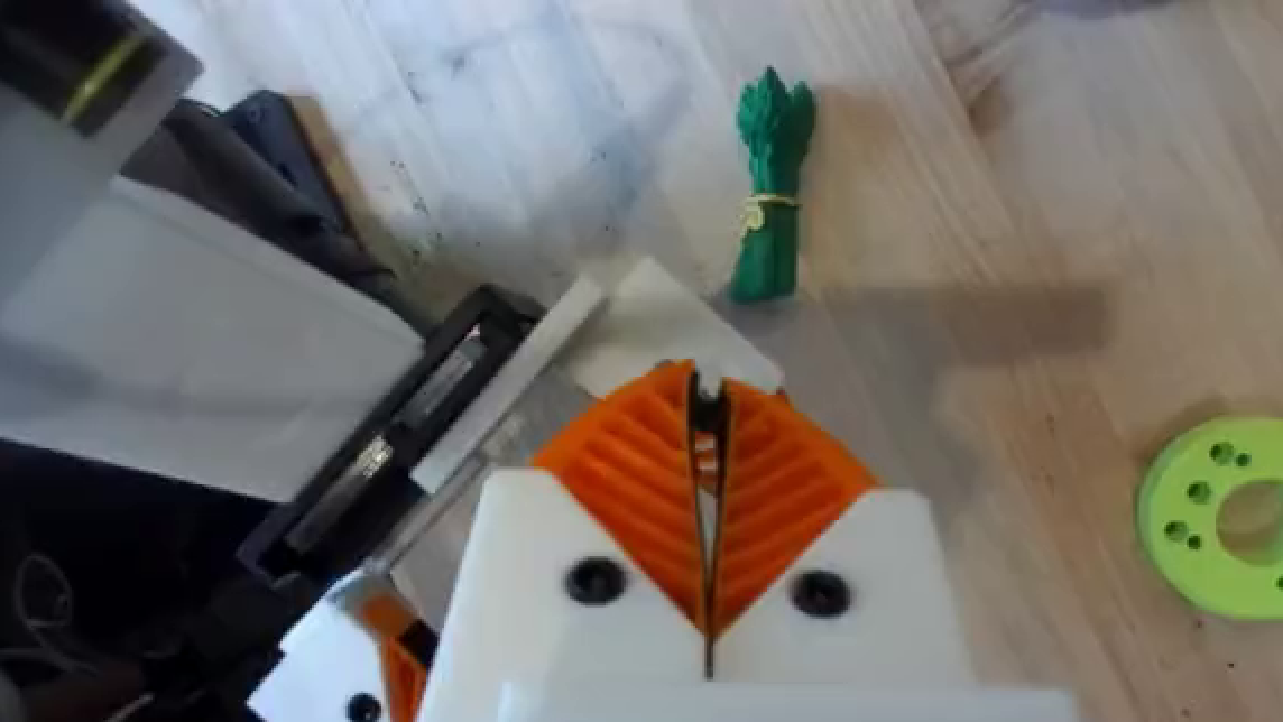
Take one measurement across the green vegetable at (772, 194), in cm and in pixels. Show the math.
True size: about 10.0 cm
Edges: (768, 300), (777, 71)
Size in the image = sqrt((777 - 768)^2 + (300 - 71)^2) = 229 px
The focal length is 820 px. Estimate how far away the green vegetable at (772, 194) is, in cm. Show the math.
Depth = focal length * true size / size in the image = 820 * 10.0 / 229 = 35.8 cm
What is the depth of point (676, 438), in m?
0.156
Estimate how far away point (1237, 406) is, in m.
0.364
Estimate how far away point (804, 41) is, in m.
0.378
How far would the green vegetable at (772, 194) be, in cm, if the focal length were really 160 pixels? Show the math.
Depth = focal length * true size / size in the image = 160 * 10.0 / 229 = 7.0 cm
